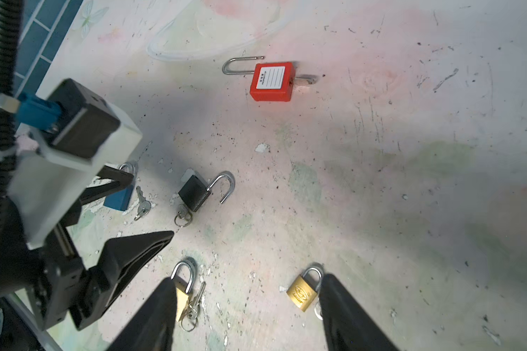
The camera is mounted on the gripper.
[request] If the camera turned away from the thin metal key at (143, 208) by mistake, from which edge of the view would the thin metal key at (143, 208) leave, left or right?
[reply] Left.
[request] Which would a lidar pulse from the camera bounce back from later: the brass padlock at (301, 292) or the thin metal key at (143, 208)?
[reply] The thin metal key.
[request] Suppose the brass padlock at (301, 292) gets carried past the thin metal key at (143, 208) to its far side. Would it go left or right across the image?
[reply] Left.
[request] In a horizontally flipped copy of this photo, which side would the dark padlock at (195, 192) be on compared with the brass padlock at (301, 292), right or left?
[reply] Right.
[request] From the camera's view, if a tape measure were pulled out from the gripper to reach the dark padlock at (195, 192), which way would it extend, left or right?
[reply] Left.
